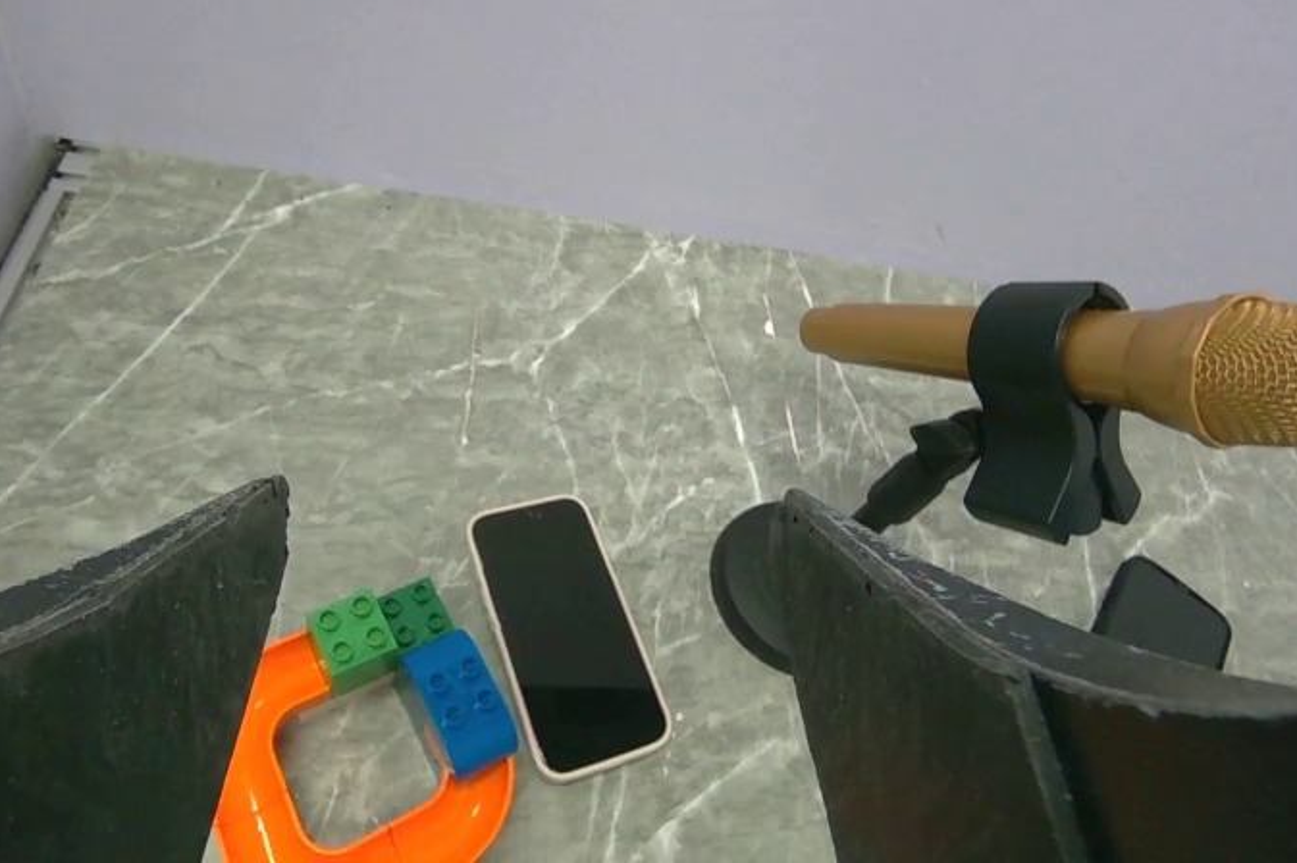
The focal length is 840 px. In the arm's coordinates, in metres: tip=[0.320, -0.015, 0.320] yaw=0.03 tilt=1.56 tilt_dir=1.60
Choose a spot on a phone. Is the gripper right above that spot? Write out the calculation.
Phone: pixel (594, 709)
Spot straight below the gripper: (413, 828)
Offset right in the image ~ 0.086 m
Offset up in the image ~ 0.066 m
Image right, in the arm's axes = (cos(yaw), sin(yaw)) = (cos(0.03), sin(0.03)) = (1.000, 0.030)
Image up, in the arm's axes = (-sin(yaw), cos(yaw)) = (-0.030, 1.000)
Move = offset right * image right + offset up * image up = 0.086 * (1.000, 0.030) + 0.066 * (-0.030, 1.000) = (0.084, 0.069) m
New position = tip + move = (0.320, -0.015) + (0.084, 0.069) = (0.404, 0.054) m
Length of the move = sqrt(0.084**2 + 0.069**2) = 0.109 m
Lined up (within 0.02 m)? 0.109 >= 0.02, so no
